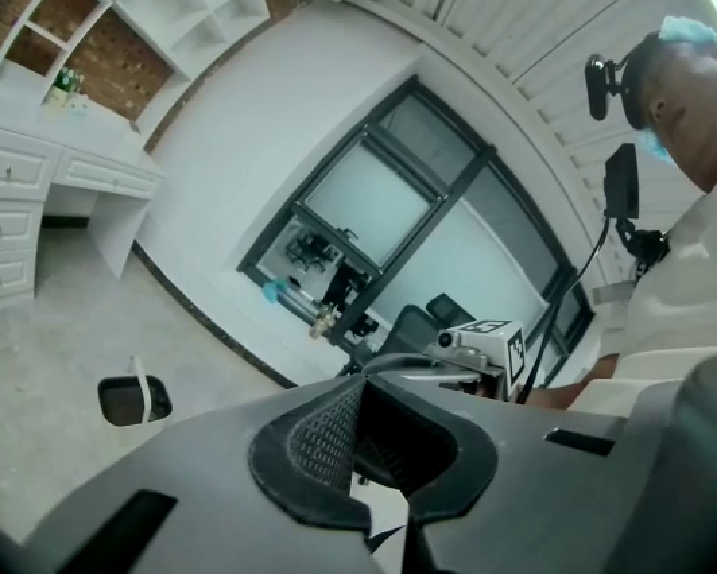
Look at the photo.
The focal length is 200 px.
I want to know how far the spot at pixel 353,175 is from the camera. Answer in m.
It's about 1.450m away.
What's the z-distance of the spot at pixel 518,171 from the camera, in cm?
138.6cm, roughly.
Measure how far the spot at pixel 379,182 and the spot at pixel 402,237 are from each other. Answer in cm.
Looks like 47.7cm.
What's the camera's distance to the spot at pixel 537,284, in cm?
The spot at pixel 537,284 sits about 179.7cm away.
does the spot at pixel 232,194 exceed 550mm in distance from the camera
yes
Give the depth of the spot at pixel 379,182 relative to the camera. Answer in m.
Roughly 1.472m.
